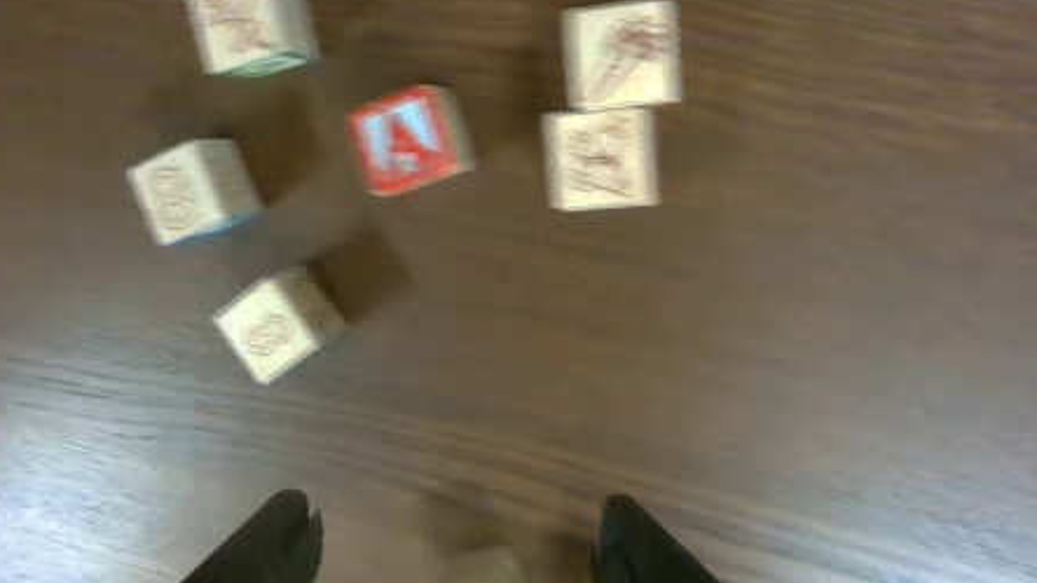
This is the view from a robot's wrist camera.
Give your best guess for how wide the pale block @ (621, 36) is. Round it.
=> roughly 3 centimeters
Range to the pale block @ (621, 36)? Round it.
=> roughly 23 centimeters
